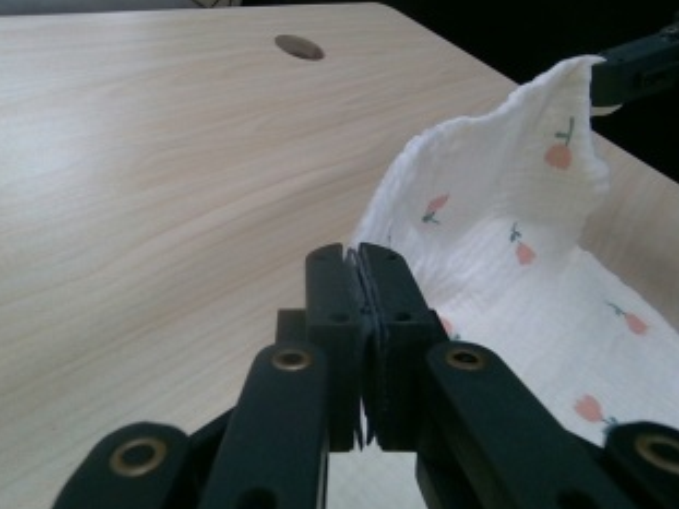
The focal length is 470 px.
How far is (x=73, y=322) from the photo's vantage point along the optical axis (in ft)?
0.599

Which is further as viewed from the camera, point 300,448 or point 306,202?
point 306,202

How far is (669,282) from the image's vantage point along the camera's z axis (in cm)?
36.4

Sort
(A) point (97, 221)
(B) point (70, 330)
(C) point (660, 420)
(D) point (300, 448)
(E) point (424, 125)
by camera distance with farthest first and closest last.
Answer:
(E) point (424, 125) > (C) point (660, 420) > (A) point (97, 221) > (B) point (70, 330) > (D) point (300, 448)

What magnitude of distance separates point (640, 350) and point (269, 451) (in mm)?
305

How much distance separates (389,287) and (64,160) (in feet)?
0.725

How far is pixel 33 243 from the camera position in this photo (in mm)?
200

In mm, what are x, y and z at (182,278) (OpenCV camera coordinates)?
(-73, 11, 215)

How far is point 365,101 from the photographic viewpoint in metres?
0.406

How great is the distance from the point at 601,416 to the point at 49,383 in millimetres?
251

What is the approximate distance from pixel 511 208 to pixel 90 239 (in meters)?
0.218

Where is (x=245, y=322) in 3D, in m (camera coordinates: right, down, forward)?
(-0.043, 0.031, 0.211)

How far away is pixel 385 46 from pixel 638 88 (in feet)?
1.046

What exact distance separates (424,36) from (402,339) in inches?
23.23

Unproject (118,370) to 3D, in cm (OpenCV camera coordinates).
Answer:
(-8.5, 4.5, 17.6)

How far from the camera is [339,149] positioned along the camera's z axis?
33.8 cm

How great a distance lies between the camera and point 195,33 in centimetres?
38.8

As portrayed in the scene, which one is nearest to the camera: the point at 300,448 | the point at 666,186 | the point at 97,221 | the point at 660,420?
the point at 300,448

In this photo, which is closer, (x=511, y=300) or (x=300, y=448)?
(x=300, y=448)

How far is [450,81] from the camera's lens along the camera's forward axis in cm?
50.5

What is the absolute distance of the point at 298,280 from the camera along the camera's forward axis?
0.239 meters

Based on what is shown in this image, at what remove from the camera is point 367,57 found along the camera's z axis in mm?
478
